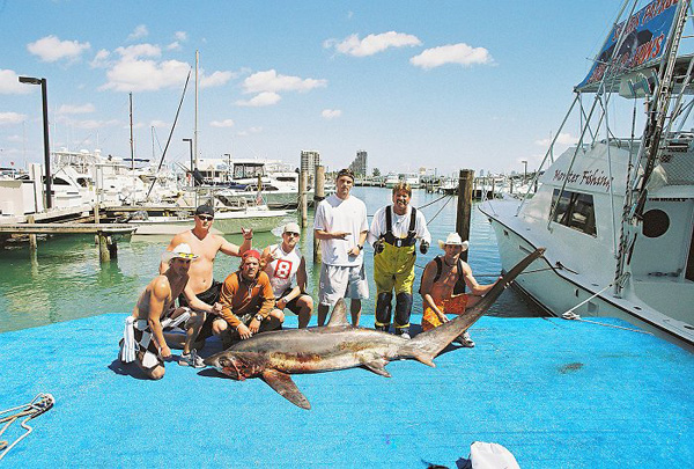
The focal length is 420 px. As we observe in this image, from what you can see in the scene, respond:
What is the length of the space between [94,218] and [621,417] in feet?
67.0

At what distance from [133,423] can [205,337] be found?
1.51m

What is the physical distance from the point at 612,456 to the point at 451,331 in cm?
185

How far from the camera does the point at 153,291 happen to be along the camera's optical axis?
11.9 feet

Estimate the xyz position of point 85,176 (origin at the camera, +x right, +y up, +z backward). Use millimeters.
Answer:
(-16362, 3612, -26406)

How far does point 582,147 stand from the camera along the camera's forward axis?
29.7ft

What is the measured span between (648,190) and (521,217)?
599 cm

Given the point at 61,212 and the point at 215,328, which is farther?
the point at 61,212

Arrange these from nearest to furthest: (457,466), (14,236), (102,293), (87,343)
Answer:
(457,466)
(87,343)
(102,293)
(14,236)

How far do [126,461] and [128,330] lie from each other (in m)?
1.26

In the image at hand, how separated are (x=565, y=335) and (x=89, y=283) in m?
12.4

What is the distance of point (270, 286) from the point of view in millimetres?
4539

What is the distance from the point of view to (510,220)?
463 inches

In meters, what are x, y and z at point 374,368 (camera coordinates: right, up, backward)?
(0.26, -1.30, -4.09)

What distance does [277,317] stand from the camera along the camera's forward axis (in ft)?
15.1

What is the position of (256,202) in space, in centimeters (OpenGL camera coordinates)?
(-521, 186, -2427)

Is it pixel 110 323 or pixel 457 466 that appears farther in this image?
pixel 110 323

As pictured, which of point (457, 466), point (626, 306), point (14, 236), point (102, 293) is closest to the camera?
point (457, 466)

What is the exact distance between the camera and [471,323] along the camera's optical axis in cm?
455

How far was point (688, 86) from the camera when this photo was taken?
8.15 m

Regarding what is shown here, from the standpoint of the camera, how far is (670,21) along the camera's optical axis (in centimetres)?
631

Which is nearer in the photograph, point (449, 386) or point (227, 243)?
point (449, 386)

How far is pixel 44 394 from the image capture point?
349 centimetres
